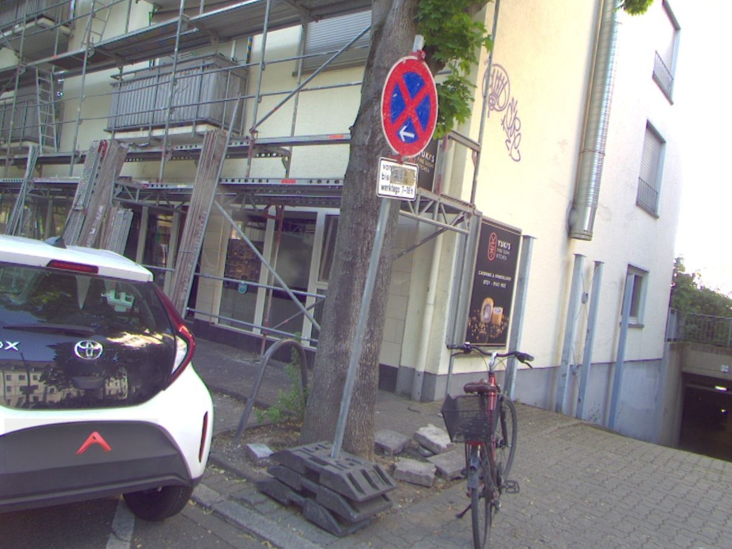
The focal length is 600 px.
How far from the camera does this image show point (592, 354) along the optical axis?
36.5ft

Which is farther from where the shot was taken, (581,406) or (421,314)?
(581,406)

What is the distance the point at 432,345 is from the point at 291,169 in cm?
351

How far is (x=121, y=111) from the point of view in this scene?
1114 centimetres

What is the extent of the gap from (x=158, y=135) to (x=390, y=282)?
7.11 meters

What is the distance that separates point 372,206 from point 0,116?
13932mm

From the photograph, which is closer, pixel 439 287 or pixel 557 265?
pixel 439 287

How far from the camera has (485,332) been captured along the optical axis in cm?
763

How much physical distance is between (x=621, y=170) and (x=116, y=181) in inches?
374

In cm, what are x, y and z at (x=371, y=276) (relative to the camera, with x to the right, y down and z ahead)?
(4, 1, 470)

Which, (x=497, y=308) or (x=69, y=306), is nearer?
(x=69, y=306)

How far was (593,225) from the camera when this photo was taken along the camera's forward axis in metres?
10.2

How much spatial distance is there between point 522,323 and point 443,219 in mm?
2220

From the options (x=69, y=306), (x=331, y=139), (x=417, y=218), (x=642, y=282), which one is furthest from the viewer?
(x=642, y=282)

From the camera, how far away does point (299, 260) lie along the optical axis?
12.1 meters

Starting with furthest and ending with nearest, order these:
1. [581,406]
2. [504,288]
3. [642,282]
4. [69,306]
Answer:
[642,282], [581,406], [504,288], [69,306]

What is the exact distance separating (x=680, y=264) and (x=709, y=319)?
346 cm

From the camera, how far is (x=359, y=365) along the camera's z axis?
4685mm

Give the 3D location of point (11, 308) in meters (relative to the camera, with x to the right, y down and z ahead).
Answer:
(-1.65, 0.15, 2.75)

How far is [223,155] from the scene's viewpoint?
7397 millimetres

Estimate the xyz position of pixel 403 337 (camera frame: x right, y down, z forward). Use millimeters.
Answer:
(486, 776, 7720)

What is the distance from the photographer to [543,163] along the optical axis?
9.23 metres

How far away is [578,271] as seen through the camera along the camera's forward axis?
10269mm
